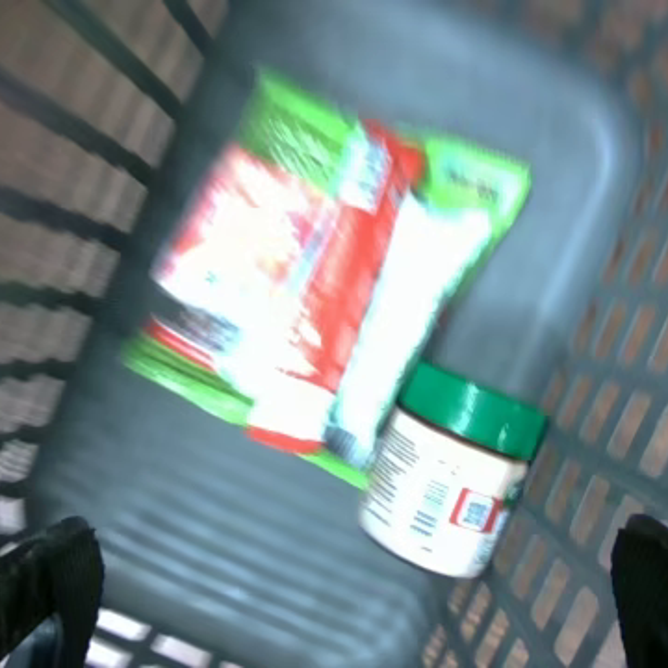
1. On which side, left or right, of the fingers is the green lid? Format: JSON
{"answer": "right"}
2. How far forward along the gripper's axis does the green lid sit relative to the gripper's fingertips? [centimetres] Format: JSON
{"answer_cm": 14.4}
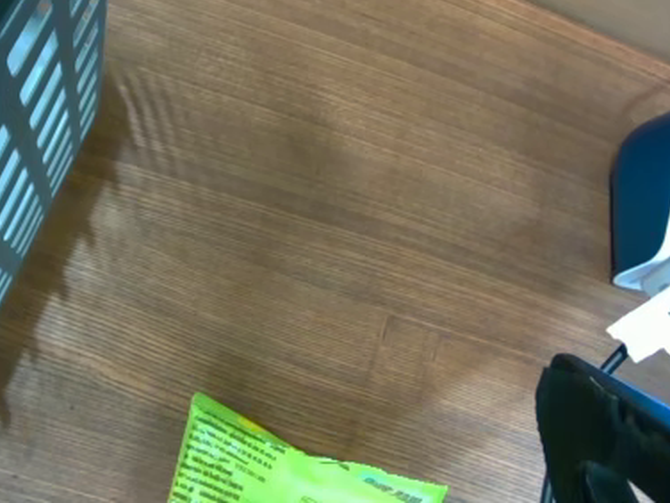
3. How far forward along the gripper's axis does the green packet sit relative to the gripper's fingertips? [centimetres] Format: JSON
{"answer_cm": 14.1}
